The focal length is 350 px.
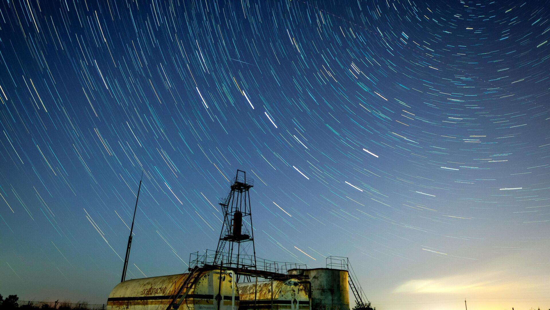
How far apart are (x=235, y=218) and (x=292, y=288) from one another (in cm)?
1249

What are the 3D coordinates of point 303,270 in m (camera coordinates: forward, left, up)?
(31.84, -2.61, -10.44)

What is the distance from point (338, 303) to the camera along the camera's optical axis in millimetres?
29984

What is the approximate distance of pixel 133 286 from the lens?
1102 inches

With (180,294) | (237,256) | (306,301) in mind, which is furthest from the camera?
(237,256)

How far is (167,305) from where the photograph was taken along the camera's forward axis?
23219 millimetres

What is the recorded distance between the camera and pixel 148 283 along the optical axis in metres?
26.8

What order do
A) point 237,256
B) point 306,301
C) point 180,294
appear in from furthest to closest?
point 237,256 > point 306,301 > point 180,294

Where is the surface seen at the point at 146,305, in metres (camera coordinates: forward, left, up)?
(25.25, 9.27, -10.80)

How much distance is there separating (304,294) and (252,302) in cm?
428

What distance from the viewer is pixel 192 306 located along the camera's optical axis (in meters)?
22.4

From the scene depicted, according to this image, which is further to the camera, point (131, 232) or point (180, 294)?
point (131, 232)

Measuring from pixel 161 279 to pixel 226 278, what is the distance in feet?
16.9

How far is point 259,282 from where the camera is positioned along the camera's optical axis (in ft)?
96.5

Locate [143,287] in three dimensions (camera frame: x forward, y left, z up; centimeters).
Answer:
(2661, 994, -1003)

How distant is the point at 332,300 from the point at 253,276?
24.3 ft

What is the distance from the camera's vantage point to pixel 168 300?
23.4 metres

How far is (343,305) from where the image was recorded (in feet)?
99.5

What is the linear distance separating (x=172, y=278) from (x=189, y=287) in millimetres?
2946

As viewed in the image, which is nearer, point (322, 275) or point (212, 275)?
point (212, 275)

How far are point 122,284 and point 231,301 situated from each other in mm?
11063

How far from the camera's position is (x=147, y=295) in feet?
83.5
